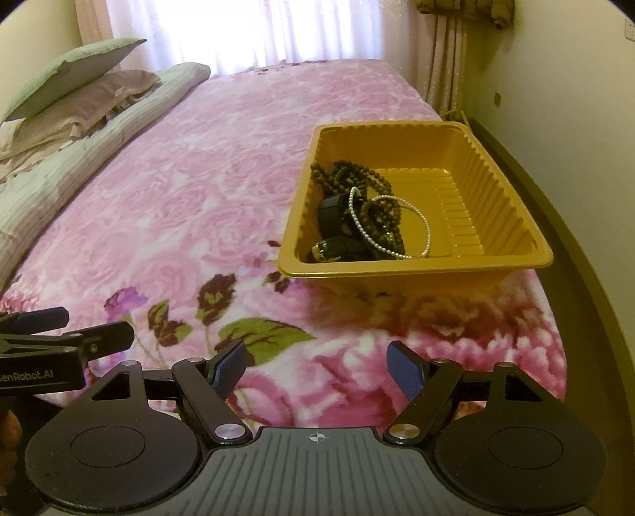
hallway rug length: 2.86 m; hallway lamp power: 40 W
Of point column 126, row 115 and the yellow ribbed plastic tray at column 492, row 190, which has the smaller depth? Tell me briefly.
The yellow ribbed plastic tray at column 492, row 190 is the nearer one.
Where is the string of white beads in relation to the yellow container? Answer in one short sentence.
The string of white beads is in the yellow container.
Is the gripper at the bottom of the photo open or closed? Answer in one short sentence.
The gripper is open.
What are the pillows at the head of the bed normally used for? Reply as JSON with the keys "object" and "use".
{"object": "pillow", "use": "supporting the head while resting or sleeping"}
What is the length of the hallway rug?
2.86 m
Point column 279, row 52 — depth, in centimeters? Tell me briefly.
Approximately 148 cm.
